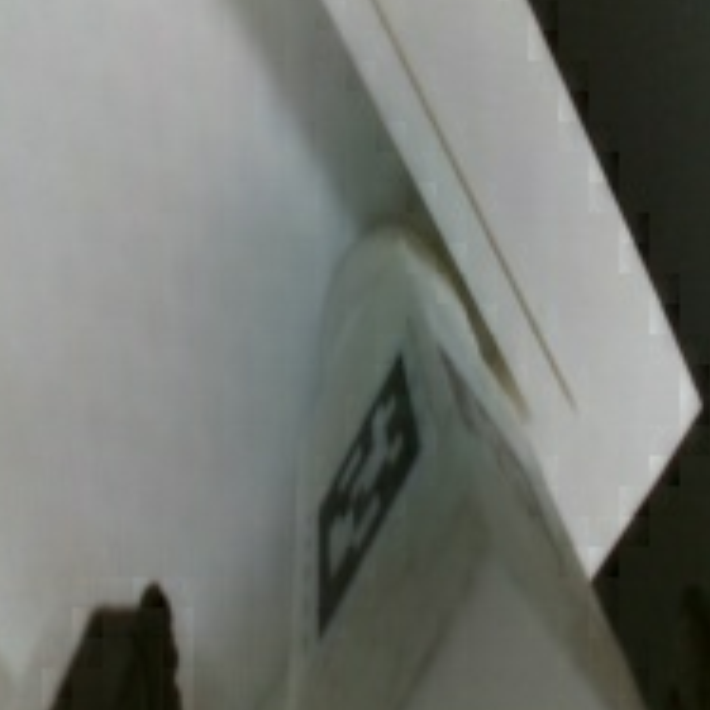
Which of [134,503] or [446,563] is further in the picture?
[134,503]

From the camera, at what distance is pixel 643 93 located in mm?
141

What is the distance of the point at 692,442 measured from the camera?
0.159m

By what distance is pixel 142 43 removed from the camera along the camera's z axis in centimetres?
13.2

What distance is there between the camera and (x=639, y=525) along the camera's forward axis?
162 mm

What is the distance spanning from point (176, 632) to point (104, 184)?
0.066m

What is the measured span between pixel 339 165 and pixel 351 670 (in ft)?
0.271

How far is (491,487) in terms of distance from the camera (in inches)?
2.64

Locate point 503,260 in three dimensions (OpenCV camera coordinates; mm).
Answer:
(29, -11, 118)

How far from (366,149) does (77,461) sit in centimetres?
8.1

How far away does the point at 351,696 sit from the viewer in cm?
6.6

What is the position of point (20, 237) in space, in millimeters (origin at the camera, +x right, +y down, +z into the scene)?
(-75, -15, 138)

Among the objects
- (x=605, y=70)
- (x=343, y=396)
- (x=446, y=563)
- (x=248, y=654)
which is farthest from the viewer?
(x=248, y=654)

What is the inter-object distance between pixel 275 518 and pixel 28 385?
60 millimetres

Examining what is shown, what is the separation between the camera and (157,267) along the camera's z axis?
141 millimetres

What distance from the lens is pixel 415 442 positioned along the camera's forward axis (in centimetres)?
7.7

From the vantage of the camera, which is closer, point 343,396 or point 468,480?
point 468,480

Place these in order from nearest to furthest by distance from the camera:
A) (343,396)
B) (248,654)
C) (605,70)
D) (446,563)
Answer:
(446,563) < (343,396) < (605,70) < (248,654)

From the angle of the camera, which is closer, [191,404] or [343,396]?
[343,396]

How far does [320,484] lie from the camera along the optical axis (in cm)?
10.2

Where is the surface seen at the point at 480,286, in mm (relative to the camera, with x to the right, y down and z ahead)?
(25, -8, 118)

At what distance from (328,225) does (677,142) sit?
0.086 meters

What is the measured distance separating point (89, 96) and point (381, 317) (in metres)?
0.073
